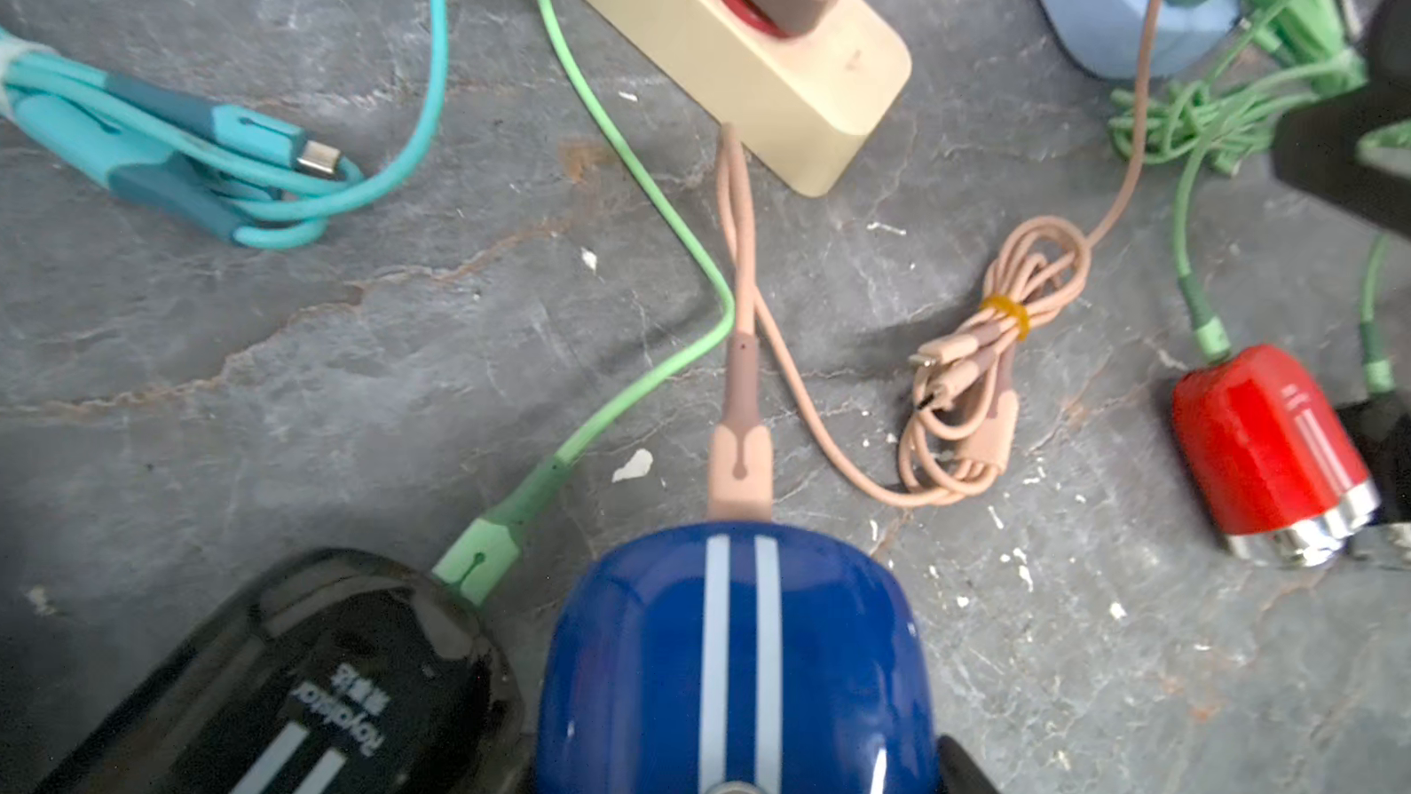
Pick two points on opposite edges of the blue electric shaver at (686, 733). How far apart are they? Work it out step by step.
Physical size ≈ 5.2 cm
Edges: (538, 733), (934, 733)
Size in pixels = 934 - 538 = 396 px
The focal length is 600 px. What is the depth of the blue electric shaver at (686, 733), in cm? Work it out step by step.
Distance from the camera = focal length · physical size / size in pixels = 600 · 5.2 / 396 = 7.9 cm
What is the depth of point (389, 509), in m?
0.13
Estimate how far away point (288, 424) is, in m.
0.13
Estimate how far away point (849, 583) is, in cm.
8.2
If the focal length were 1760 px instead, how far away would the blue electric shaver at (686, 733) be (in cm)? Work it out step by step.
Distance from the camera = focal length · physical size / size in pixels = 1760 · 5.2 / 396 = 23.1 cm
